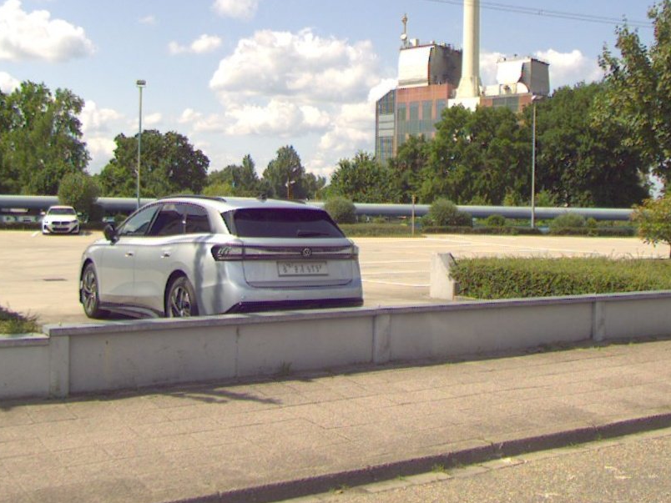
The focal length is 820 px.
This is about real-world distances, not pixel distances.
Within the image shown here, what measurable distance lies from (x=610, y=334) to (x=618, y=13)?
5405 mm

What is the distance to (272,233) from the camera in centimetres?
800

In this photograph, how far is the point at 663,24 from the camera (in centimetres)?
1352

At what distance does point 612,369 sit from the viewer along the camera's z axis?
25.5 feet

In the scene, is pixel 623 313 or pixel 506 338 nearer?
pixel 506 338

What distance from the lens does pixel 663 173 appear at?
13.8 m

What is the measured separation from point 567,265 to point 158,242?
6.02m

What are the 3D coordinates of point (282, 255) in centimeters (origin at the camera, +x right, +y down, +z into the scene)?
(-53, 3, 797)

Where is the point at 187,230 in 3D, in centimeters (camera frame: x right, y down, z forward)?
(-151, -20, 821)

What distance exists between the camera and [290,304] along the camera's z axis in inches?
313

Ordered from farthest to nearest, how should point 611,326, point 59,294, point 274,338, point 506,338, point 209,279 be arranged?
point 59,294 > point 611,326 > point 506,338 > point 209,279 > point 274,338

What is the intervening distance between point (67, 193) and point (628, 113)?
3818 centimetres

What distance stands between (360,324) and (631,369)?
2548 millimetres

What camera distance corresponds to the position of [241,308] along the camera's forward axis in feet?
25.3

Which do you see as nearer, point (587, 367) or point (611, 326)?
point (587, 367)

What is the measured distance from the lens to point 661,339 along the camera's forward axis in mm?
9410

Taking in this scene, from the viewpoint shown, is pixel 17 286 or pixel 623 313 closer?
pixel 623 313

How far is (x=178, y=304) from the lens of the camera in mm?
8081

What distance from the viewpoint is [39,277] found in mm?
15963

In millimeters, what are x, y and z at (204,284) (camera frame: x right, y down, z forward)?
(-1264, 308, 7845)

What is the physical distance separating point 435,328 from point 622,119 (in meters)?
7.17

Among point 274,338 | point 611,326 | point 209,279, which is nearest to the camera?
point 274,338

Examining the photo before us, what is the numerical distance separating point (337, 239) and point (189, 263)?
4.90ft
